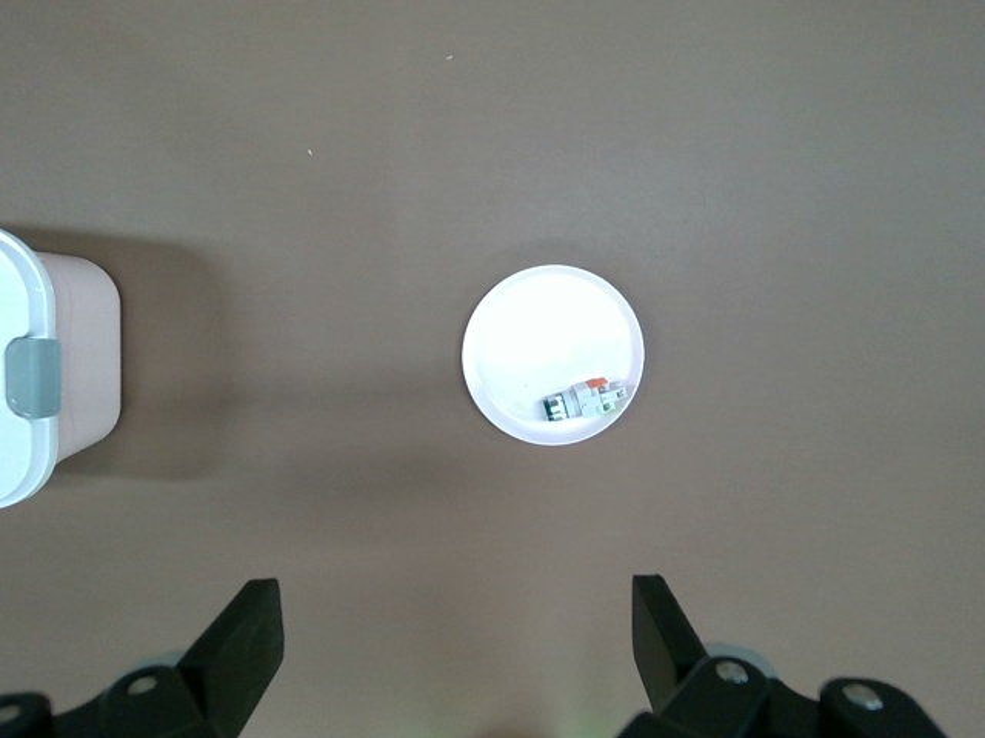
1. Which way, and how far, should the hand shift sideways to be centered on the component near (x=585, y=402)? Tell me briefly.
That's 10.5 centimeters right.
